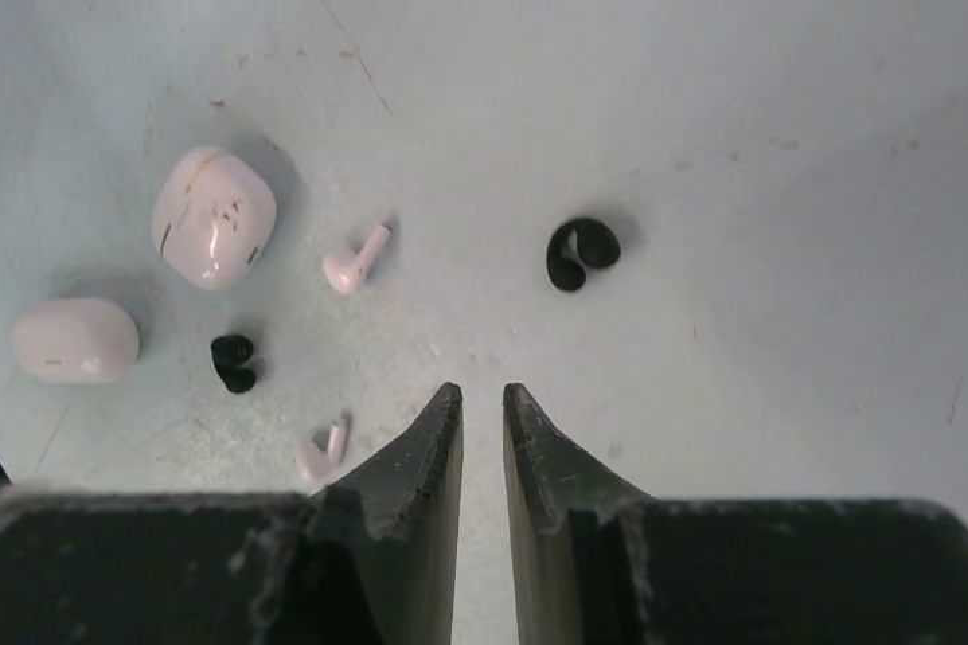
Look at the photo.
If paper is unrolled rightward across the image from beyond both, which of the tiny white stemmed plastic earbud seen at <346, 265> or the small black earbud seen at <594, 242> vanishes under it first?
the tiny white stemmed plastic earbud
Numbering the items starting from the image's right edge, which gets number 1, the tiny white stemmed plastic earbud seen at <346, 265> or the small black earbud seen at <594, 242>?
the small black earbud
